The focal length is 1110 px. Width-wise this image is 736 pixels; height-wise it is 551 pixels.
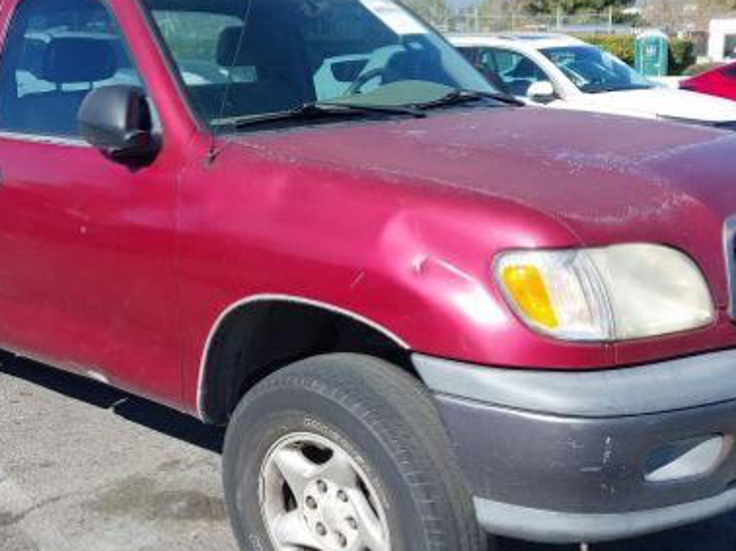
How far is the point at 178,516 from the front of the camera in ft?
13.2

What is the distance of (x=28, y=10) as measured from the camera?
4193 mm

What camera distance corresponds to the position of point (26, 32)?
13.7 ft

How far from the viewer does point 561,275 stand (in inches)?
106

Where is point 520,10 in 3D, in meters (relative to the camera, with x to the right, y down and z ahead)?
(9.45, -16.43, 69.17)

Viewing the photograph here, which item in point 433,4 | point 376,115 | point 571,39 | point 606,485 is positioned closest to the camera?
point 606,485

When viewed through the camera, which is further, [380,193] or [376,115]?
[376,115]

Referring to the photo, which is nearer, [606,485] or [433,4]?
[606,485]

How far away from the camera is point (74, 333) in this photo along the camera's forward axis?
381 centimetres

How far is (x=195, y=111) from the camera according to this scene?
3464 millimetres

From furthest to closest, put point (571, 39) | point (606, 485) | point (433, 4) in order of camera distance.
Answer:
point (433, 4)
point (571, 39)
point (606, 485)

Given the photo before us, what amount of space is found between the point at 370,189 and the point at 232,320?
651 mm

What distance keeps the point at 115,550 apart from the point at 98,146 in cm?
140

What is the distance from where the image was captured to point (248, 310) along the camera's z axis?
10.6ft

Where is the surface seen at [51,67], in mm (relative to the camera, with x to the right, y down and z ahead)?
(-1188, -783, 4074)

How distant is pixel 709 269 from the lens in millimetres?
2839

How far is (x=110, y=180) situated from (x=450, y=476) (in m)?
1.53

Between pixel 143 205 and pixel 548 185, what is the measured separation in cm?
128

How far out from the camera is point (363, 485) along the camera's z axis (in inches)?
119

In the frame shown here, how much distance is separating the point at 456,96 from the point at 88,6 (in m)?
1.39

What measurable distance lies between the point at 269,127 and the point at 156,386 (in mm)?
916

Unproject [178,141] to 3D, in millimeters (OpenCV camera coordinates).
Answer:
(-588, -416, 3390)

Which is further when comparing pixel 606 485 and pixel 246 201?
pixel 246 201
